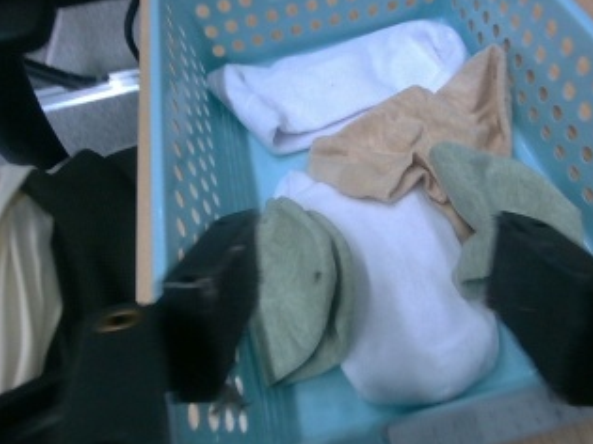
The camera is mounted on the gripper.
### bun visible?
no

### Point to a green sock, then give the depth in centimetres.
column 300, row 279, 19.1 cm

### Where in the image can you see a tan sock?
column 407, row 138

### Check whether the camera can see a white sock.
yes

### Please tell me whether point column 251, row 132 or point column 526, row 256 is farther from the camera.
point column 251, row 132

